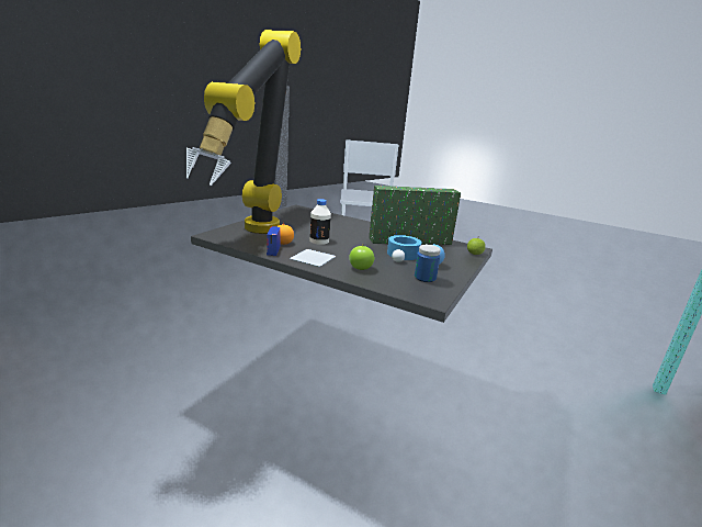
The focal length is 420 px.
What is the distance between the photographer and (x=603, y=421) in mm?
1761

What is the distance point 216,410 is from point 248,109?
3.706 feet

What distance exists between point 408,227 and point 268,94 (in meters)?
0.650

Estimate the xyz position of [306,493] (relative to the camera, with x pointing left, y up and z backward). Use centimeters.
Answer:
(14.1, -73.0, -133.1)

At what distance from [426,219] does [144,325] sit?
1.568 m

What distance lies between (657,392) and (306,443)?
166.9cm

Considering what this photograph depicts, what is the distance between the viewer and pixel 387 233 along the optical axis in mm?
1464

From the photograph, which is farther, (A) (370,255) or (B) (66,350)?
(B) (66,350)

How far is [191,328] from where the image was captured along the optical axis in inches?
85.17

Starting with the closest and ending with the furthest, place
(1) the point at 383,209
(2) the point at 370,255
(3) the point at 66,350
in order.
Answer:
1. (2) the point at 370,255
2. (1) the point at 383,209
3. (3) the point at 66,350

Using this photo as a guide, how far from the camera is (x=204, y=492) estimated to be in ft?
4.284

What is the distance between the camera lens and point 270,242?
1268 mm

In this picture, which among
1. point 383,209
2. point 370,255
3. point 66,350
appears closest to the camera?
point 370,255

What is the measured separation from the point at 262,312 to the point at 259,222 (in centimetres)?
101.6

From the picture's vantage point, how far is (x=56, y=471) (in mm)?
1332

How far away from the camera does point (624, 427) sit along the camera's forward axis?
173.4 centimetres

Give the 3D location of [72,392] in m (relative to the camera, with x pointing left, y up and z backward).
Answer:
(1.105, -0.512, -1.666)

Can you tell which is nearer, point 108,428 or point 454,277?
point 454,277

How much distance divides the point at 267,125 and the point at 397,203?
1.677 ft

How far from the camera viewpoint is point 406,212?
1447 mm

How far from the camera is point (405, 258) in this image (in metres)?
1.340

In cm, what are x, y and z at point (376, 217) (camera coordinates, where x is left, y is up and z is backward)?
(-8.8, 15.6, -143.5)
